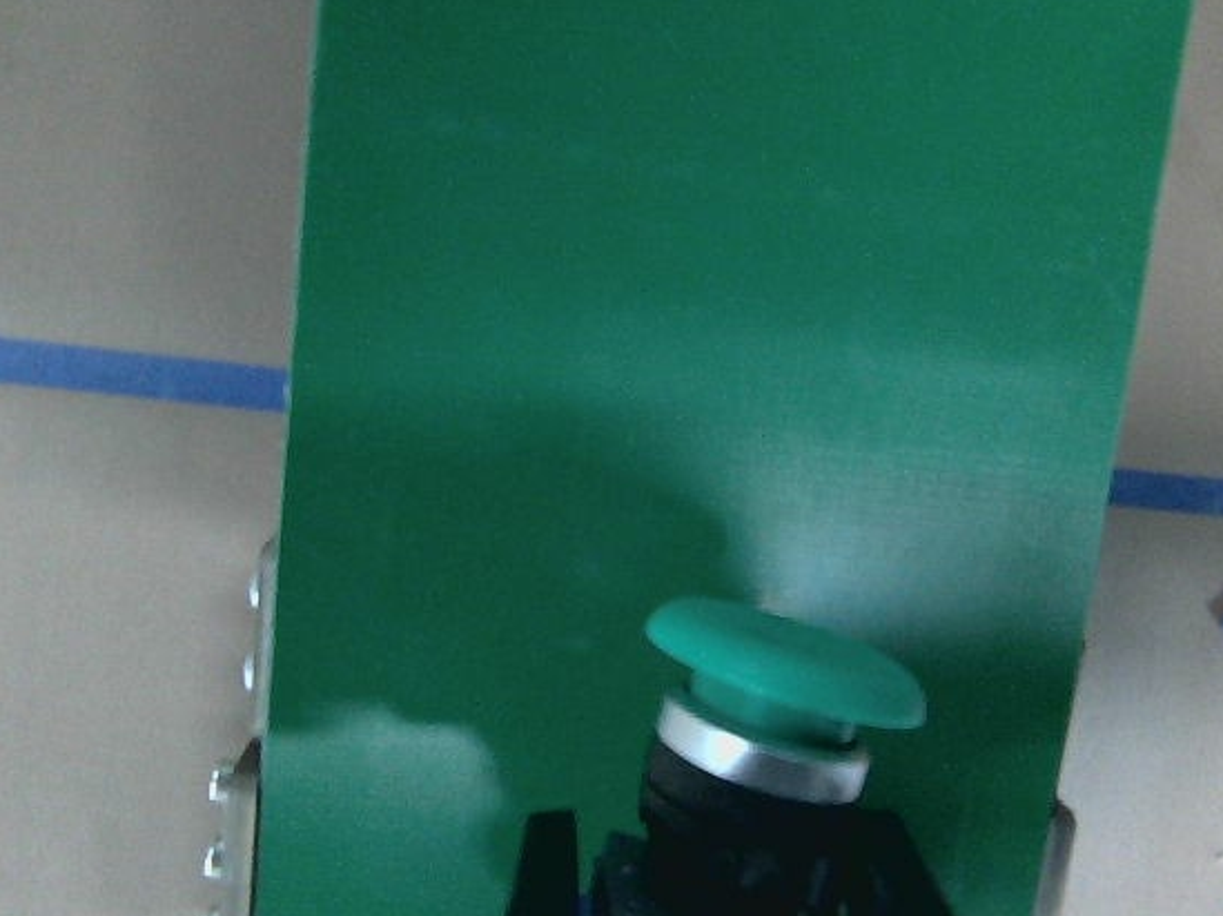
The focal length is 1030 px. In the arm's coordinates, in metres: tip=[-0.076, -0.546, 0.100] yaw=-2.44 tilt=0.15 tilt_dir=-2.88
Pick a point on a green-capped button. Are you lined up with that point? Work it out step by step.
Green-capped button: at (785, 674)
Going straight down, the gripper lands at: (722, 862)
Offset right in the picture ≈ 0.009 m
Offset up in the picture ≈ 0.032 m
Picture right, in the arm's axes = (cos(yaw), sin(yaw)) = (cos(-2.44), sin(-2.44)) = (-0.764, -0.645)
Picture up, in the arm's axes = (-sin(yaw), cos(yaw)) = (0.645, -0.764)
Move = offset right · picture right + offset up · picture up = 0.009 · (-0.764, -0.645) + 0.032 · (0.645, -0.764) = (0.014, -0.030) m
New position = tip + move = (-0.076, -0.546) + (0.014, -0.030) = (-0.062, -0.576) m
Length of the move = √(0.014² + (-0.030)²) = 0.033 m
Lined up (within 0.02 m)? 0.033 ≥ 0.02, so no
